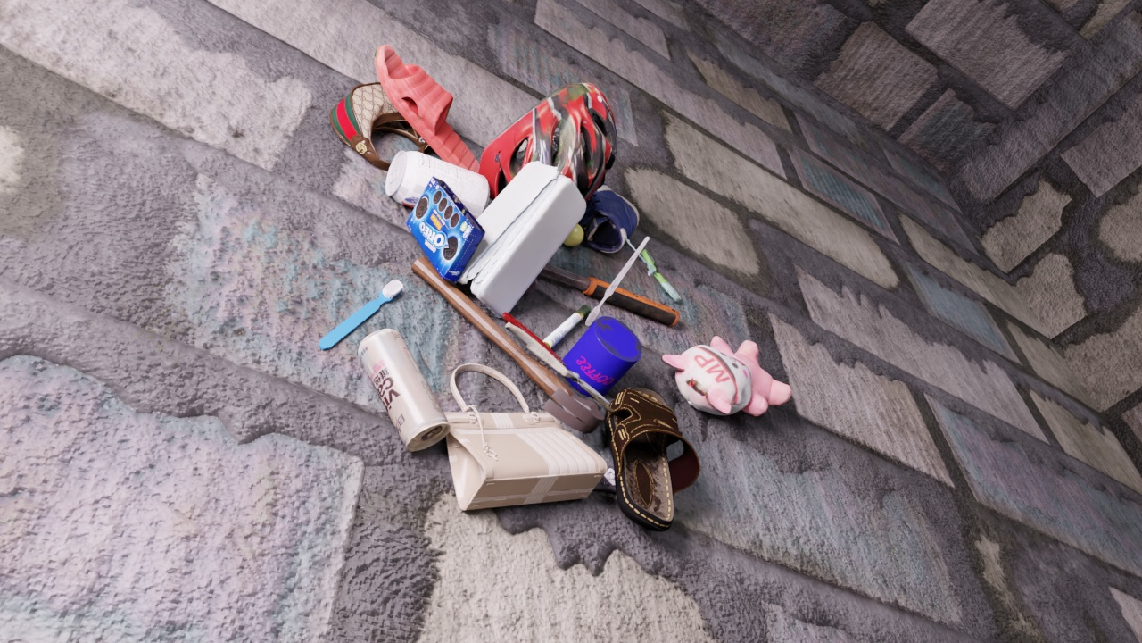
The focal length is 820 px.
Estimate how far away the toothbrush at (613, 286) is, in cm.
118.9
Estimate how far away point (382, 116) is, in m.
1.22
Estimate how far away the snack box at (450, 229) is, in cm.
110.0
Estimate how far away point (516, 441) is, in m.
0.94
